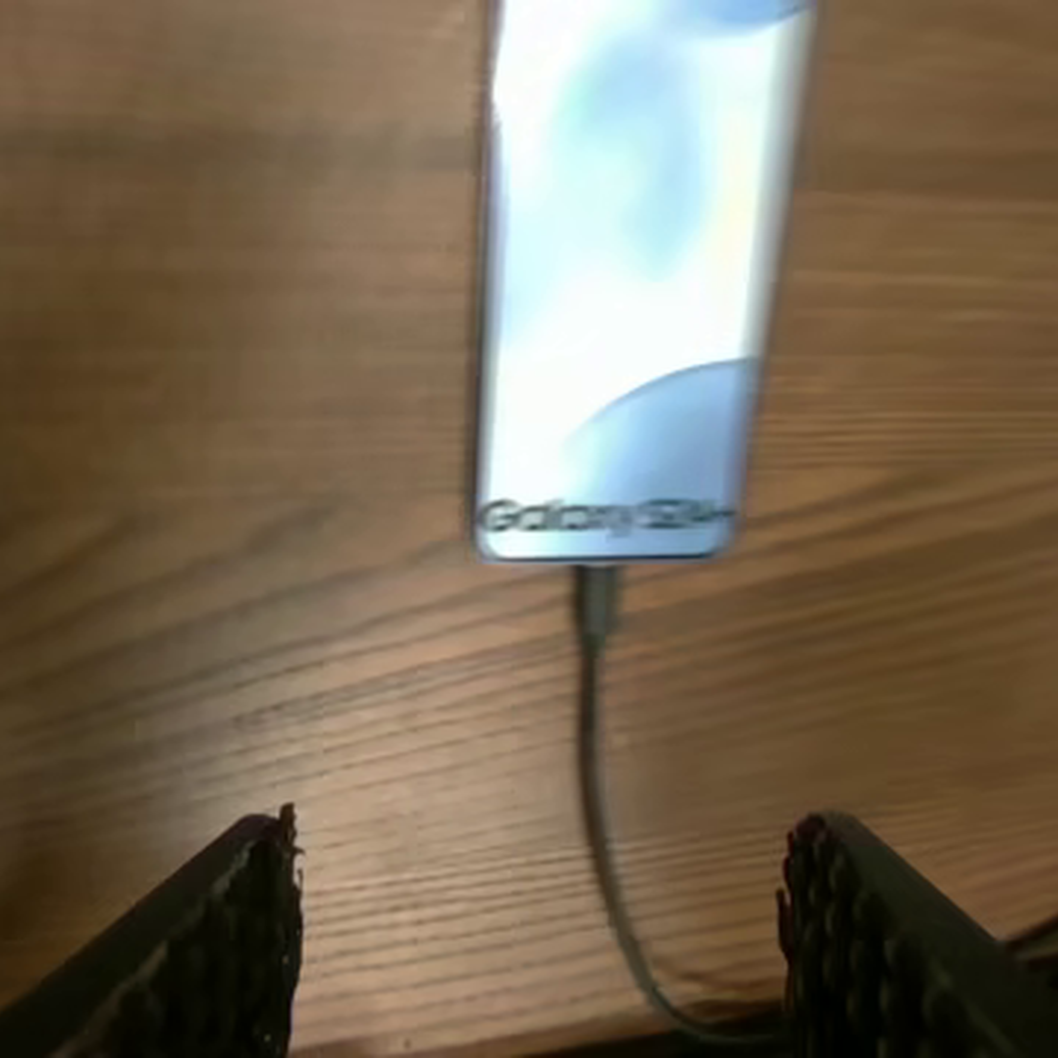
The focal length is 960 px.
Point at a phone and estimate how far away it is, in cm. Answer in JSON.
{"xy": [645, 86], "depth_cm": 22.6}
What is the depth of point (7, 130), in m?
0.21
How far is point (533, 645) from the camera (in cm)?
27.8
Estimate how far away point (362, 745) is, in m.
0.28
